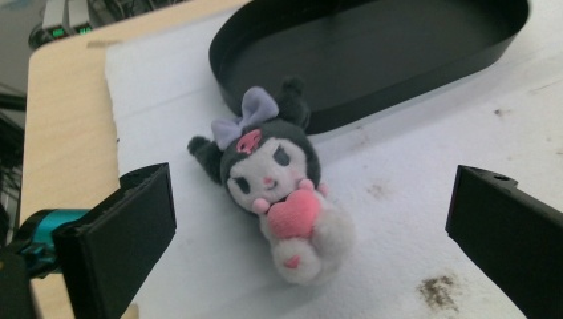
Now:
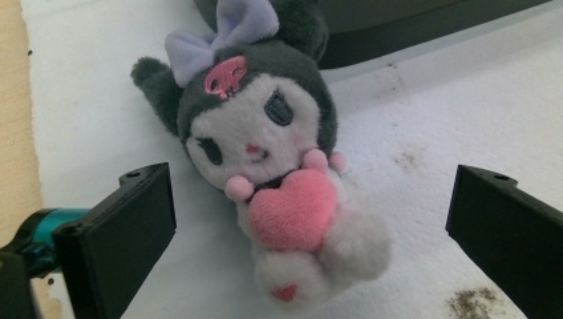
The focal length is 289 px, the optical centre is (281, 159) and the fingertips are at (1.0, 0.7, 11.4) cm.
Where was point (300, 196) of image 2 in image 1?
[297, 203]
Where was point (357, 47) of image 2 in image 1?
[332, 118]
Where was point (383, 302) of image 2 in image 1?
[369, 291]
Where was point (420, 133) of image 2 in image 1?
[384, 171]
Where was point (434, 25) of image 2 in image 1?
[383, 100]
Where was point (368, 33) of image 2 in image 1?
[337, 110]
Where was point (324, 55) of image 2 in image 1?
[308, 125]
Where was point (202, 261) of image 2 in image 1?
[239, 269]
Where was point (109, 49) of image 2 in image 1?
[169, 134]
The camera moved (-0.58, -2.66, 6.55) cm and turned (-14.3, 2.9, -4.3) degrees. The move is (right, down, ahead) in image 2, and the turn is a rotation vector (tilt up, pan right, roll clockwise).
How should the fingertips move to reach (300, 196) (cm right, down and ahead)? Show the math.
Match in image 1: (297, 203)
Lens distortion: small
With the camera's turn undone = (297, 203) rotated by (14.3, -2.9, 4.3) degrees = (282, 131)
Disparity in y = 131 - 196 = -65 px
Pixels from centre = 131 - 159 = -28 px
Depth = (focal length * move down - pixels from centre * move ahead) / disparity = (289 * (-2.66) - (-28) * 6.55) / (-65) = (-768.74 - (-183.4)) / (-65) = -585.34 / (-65) = 9.0 cm
Right of the camera = (x - centre x) * depth / focal length = (300 - 281) * 9.0 / 289 = 0.6 cm
Down from the camera = (y - centre y) * depth / focal length = (196 - 159) * 9.0 / 289 = 1.2 cm
Offset = (right, down, depth) - fingertips = (0.6, 1.2, 9.0) - (1.0, 0.7, 11.4) = (-0.4, 0.5, -2.4) cm
Is that point where the fingertips would close? yes
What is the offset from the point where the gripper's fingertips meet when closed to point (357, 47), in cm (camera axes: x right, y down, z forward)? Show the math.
Match in image 1: (332, 118)
Lens distortion: small
With the camera's turn undone = (332, 118) rotated by (14.3, -2.9, 4.3) degrees = (326, 45)
Disparity in x = 326 - 357 = -31 px
Pixels from centre = 326 - 281 = 45 px
Depth = (focal length * move right - pixels from centre * move ahead) / disparity = (289 * (-0.58) - 45 * 6.55) / (-31) = (-167.62 - 294.75) / (-31) = -462.37 / (-31) = 14.9 cm
Right of the camera = (x - centre x) * depth / focal length = (357 - 281) * 14.9 / 289 = 3.9 cm
Down from the camera = (y - centre y) * depth / focal length = (47 - 159) * 14.9 / 289 = -5.8 cm
Offset = (right, down, depth) - fingertips = (3.9, -5.8, 14.9) - (1.0, 0.7, 11.4) = (2.9, -6.5, 3.5) cm
Is that point where the fingertips would close? no
